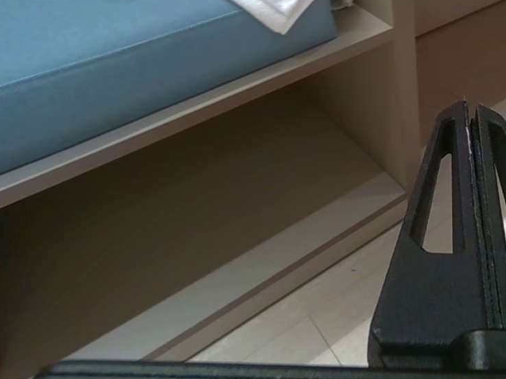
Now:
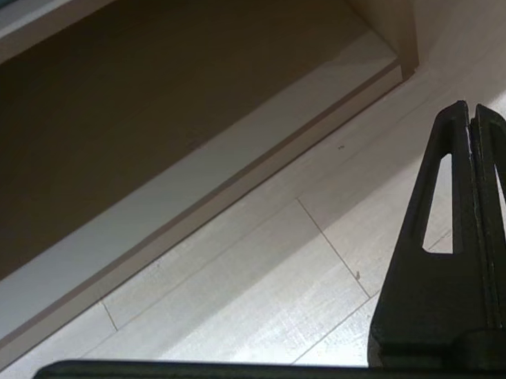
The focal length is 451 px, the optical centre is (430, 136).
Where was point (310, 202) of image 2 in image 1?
[321, 319]
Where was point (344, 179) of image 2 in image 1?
[353, 299]
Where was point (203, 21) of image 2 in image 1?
[247, 164]
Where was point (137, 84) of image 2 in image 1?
[185, 211]
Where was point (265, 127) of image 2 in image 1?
[289, 246]
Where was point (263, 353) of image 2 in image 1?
out of view
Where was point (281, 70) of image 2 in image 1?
[307, 201]
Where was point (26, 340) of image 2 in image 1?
out of view
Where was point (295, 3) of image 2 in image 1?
[323, 151]
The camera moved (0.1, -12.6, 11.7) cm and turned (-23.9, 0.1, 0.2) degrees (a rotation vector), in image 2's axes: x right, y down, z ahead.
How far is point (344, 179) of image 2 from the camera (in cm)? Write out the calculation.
Same point in image 1: (353, 299)
Lens distortion: small
With the camera's turn undone = (353, 299) rotated by (23.9, -0.1, -0.2) degrees = (357, 105)
Shift in y = 105 − 179 = -74 px
Pixels from centre = 105 − 136 = -31 px
Depth = (focal length × move down − pixels from centre × move ahead) ÷ shift = (451 × (-12.6) − (-31) × 11.7) ÷ (-74) = (-5682.6 − (-362.7)) ÷ (-74) = -5319.9 ÷ (-74) = 71.9 cm
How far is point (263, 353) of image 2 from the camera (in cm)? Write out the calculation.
Same point in image 1: out of view, so can't triangulate
Estimated depth ≈ 62.1 cm
